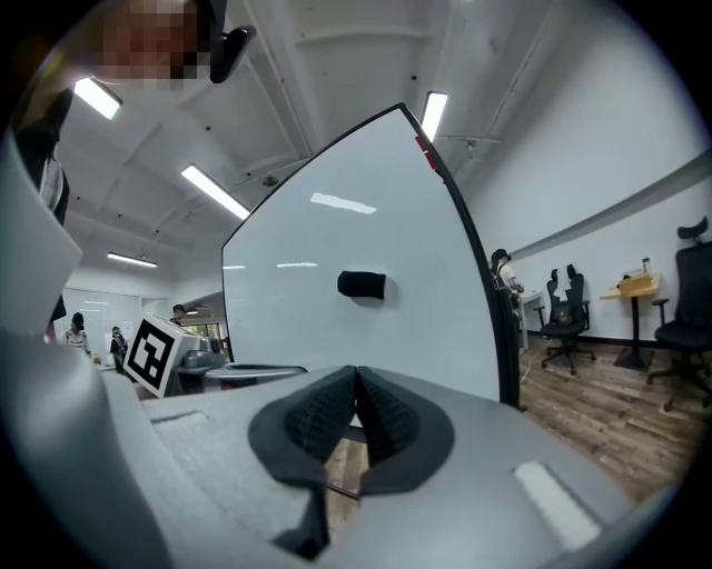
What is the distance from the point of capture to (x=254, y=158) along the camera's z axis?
80.80 inches

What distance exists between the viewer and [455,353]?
0.297 m

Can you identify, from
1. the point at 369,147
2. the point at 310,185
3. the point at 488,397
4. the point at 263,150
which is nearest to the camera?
the point at 488,397

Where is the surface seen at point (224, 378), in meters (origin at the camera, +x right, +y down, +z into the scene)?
(-0.125, 0.090, 0.121)

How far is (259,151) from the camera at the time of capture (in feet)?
6.434

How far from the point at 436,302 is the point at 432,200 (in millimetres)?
222

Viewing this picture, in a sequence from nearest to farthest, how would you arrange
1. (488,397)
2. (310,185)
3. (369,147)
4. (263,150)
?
(488,397) < (369,147) < (310,185) < (263,150)

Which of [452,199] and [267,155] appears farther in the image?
[267,155]

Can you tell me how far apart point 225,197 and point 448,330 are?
8.843 ft

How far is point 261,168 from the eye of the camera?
229.2 cm

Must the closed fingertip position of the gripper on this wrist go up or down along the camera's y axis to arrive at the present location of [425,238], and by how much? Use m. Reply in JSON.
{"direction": "up", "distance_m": 0.149}

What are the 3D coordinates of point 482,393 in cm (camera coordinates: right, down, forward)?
(25.6, 22.7, 26.0)

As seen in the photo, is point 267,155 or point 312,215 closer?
point 312,215

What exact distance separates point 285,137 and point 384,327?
2.761m

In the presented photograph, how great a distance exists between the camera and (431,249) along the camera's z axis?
33.0 cm

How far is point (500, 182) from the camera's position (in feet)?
6.642

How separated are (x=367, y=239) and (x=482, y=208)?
340.0cm

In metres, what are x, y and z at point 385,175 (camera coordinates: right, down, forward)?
(0.072, -0.278, 0.384)

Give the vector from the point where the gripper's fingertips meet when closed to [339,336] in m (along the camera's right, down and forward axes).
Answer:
(-0.040, 0.088, 0.328)

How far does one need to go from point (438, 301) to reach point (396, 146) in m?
0.412

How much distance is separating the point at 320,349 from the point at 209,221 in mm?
4151

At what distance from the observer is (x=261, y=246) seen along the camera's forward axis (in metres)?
0.644

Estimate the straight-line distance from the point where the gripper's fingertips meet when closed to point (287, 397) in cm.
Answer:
4.8

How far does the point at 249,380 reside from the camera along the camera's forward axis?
5.22 inches

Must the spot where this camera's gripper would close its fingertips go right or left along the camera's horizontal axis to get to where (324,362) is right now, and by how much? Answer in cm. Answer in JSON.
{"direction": "left", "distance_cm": 8.9}

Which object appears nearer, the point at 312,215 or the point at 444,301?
the point at 444,301

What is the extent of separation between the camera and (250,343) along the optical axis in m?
0.681
